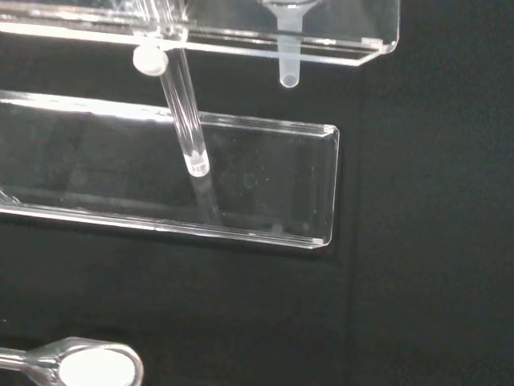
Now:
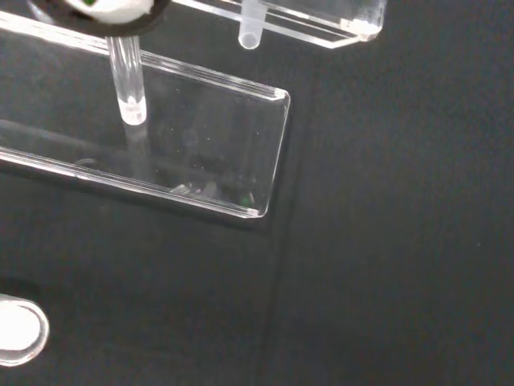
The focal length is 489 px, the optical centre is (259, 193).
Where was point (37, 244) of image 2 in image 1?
[126, 293]
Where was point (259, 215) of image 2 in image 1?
[324, 243]
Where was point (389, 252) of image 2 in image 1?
[461, 266]
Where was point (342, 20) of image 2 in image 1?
[363, 38]
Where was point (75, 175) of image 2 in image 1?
[154, 228]
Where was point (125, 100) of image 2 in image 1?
[190, 155]
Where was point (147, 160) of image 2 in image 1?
[214, 206]
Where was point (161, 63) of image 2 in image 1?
[217, 119]
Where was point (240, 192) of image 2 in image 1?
[304, 224]
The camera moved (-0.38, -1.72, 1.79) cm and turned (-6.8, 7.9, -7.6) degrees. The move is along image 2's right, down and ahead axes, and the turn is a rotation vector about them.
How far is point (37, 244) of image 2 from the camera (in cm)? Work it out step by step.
In image 1: (126, 293)
Lens distortion: small
Corrected for the turn = (126, 293) rotated by (6.8, -7.9, 7.6) degrees = (44, 214)
Disparity in y = 214 - 244 = -30 px
Pixels from centre = 214 - 193 = 21 px
Depth = (focal length * move down - pixels from centre * move ahead) / disparity = (489 * (-1.72) - 21 * 1.79) / (-30) = (-841.08 - 37.59) / (-30) = -878.67 / (-30) = 29.3 cm
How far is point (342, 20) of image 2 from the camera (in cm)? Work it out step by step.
In image 1: (363, 38)
Lens distortion: small
Corrected for the turn = (363, 38) rotated by (6.8, -7.9, 7.6) degrees = (321, -13)
Disparity in y = -13 - 20 = -33 px
Pixels from centre = -13 - 193 = -206 px
Depth = (focal length * move down - pixels from centre * move ahead) / disparity = (489 * (-1.72) - (-206) * 1.79) / (-33) = (-841.08 - (-368.74)) / (-33) = -472.34 / (-33) = 14.3 cm
